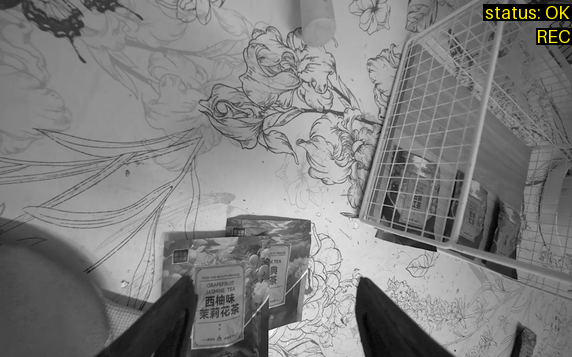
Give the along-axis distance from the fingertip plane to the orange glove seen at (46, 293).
1.1 centimeters.

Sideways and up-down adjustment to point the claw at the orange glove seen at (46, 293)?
Left by 13.2 centimeters and down by 2.1 centimeters.

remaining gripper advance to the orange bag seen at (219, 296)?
2.9 centimeters.

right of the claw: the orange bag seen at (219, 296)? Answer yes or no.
No.

